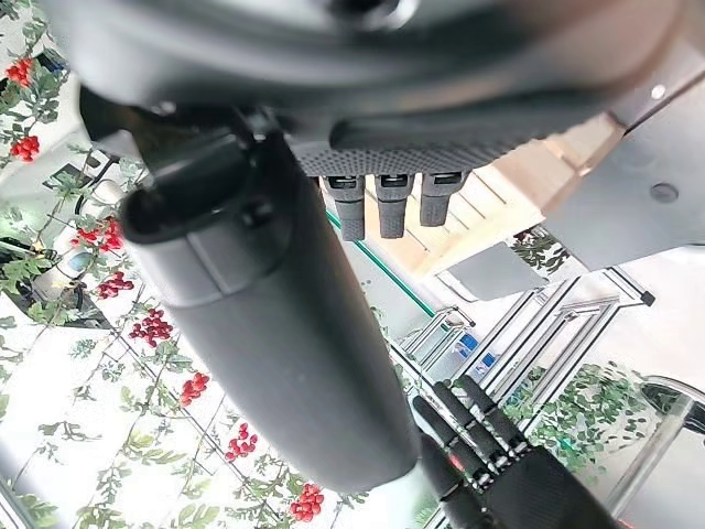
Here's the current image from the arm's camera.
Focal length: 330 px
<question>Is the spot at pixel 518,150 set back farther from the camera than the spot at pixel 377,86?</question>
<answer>yes</answer>
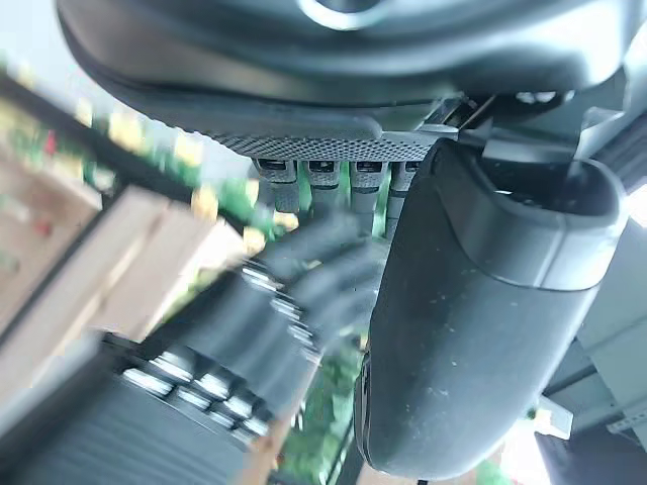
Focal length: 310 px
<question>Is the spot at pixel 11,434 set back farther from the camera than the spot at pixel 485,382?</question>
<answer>yes</answer>
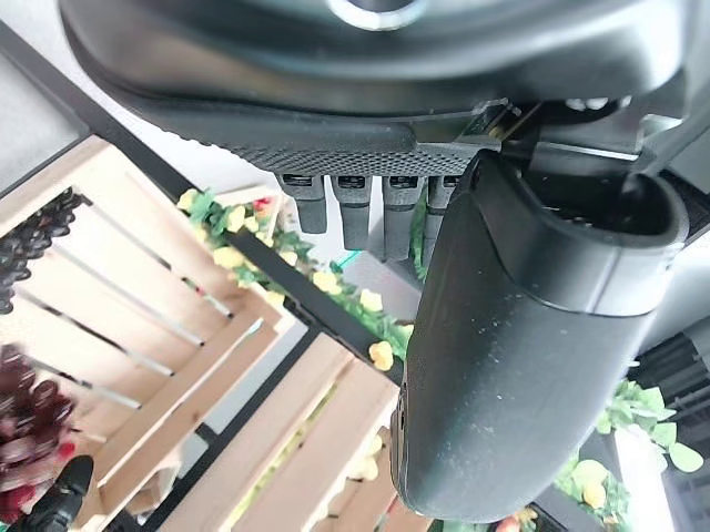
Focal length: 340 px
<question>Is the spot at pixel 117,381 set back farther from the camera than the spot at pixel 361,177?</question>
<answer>yes</answer>
